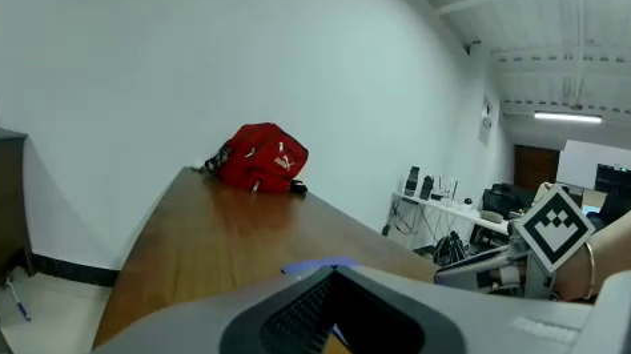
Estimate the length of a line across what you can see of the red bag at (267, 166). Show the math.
Physical span: about 31.8 cm
Opposite edges: (231, 139), (290, 184)
Span in the image = sqrt((290 - 231)^2 + (184 - 139)^2) = 74 px
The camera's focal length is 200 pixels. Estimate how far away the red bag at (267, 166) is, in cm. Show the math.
Depth = focal length * physical span / span in the image = 200 * 31.8 / 74 = 85.9 cm
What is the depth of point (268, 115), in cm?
98.9
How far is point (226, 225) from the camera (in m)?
0.408
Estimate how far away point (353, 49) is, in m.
1.174
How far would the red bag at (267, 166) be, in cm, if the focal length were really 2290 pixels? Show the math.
Depth = focal length * physical span / span in the image = 2290 * 31.8 / 74 = 984.1 cm
